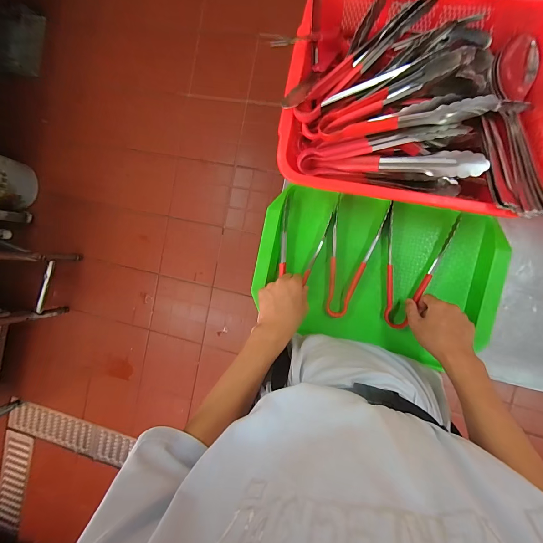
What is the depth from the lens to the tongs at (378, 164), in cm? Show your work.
Opposite edges: (301, 164), (490, 164)
True span across the line of sight: about 28.3 cm
Span in the image = 490 - 301 = 189 px
Focal length: about 290 px
Distance from the camera = focal length * true span / span in the image = 290 * 28.3 / 189 = 43.4 cm
